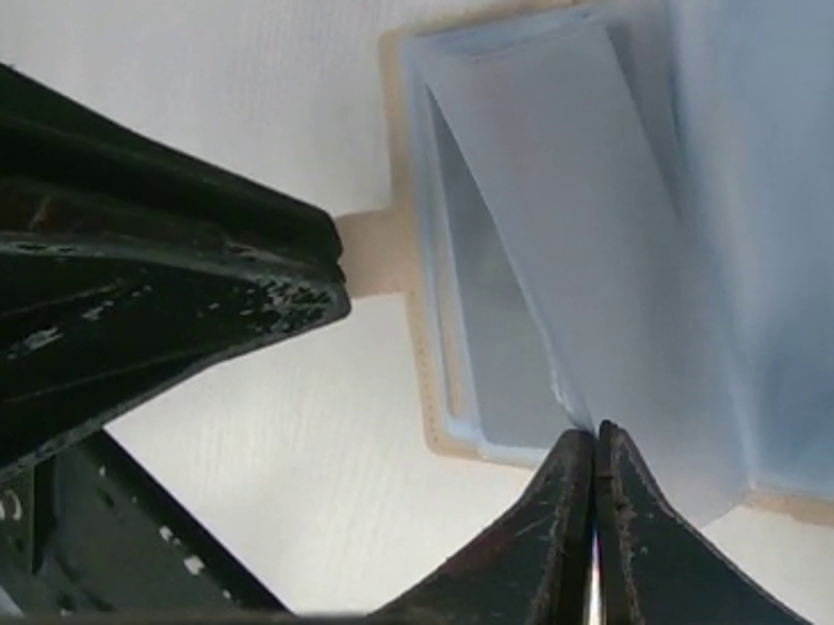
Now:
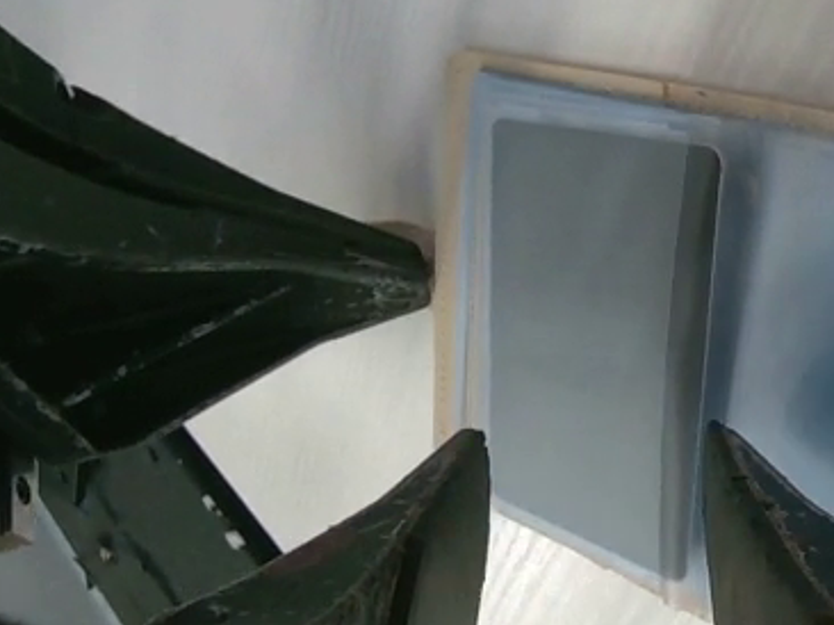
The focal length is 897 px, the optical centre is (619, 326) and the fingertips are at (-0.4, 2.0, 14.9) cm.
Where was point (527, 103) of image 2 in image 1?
[450, 51]
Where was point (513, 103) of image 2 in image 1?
[439, 57]
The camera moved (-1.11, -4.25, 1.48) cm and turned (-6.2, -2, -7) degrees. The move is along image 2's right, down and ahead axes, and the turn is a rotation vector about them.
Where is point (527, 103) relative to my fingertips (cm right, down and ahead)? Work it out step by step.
Match in image 1: (450, 51)
Lens distortion: small
With the camera's turn undone = (450, 51) rotated by (6.2, 2, 7) degrees = (518, -75)
Shift in y = -75 - 103 = -178 px
Pixels from centre = -75 - 326 = -401 px
Depth = (focal length · move down - pixels from centre · move ahead) / shift = (897 · (-4.25) - (-401) · 1.48) / (-178) = (-3812.25 - (-593.48)) / (-178) = -3218.77 / (-178) = 18.1 cm
Right of the camera = (x - centre x) · depth / focal length = (527 - 619) · 18.1 / 897 = -1.9 cm
Down from the camera = (y - centre y) · depth / focal length = (103 - 326) · 18.1 / 897 = -4.5 cm
From the fingertips = (right, down, depth) - fingertips = (-1.9, -4.5, 18.1) - (-0.4, 2.0, 14.9) = (-1.5, -6.5, 3.2) cm
If I closed now, would that point be between the fingertips? no
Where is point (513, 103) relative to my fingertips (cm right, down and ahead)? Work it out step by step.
Match in image 1: (439, 57)
Lens distortion: small
With the camera's turn undone = (439, 57) rotated by (6.2, 2, 7) degrees = (506, -70)
Shift in y = -70 - 103 = -173 px
Pixels from centre = -70 - 326 = -396 px
Depth = (focal length · move down - pixels from centre · move ahead) / shift = (897 · (-4.25) - (-396) · 1.48) / (-173) = (-3812.25 - (-586.08)) / (-173) = -3226.17 / (-173) = 18.6 cm
Right of the camera = (x - centre x) · depth / focal length = (513 - 619) · 18.6 / 897 = -2.2 cm
Down from the camera = (y - centre y) · depth / focal length = (103 - 326) · 18.6 / 897 = -4.6 cm
From the fingertips = (right, down, depth) - fingertips = (-2.2, -4.6, 18.6) - (-0.4, 2.0, 14.9) = (-1.8, -6.6, 3.7) cm
If I closed now, would that point be between the fingertips? no
